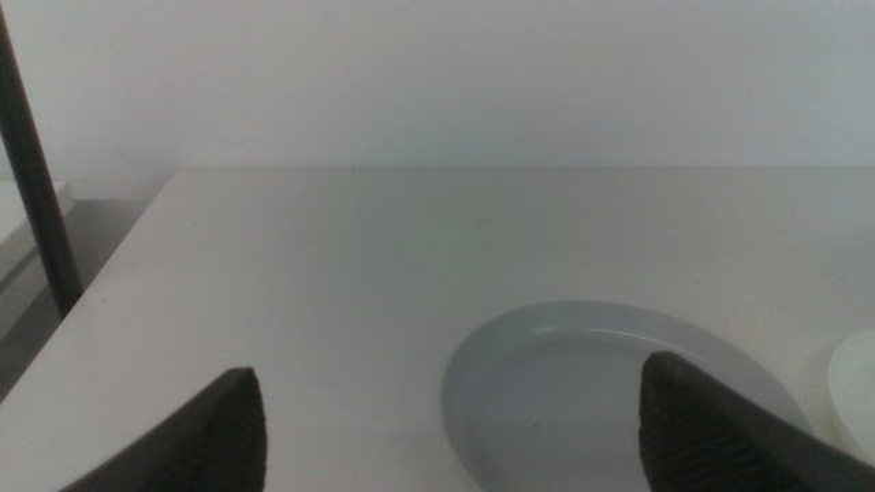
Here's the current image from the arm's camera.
Gripper needs to face the dark pole at column 17, row 118. What's the shift across and up/down?
A: 246 millimeters to the right / 7 millimeters up
B: 246 millimeters to the left / 7 millimeters up
=> B
Depth estimate for the dark pole at column 17, row 118, please.
A: 172 millimeters
B: 357 millimeters
=> B
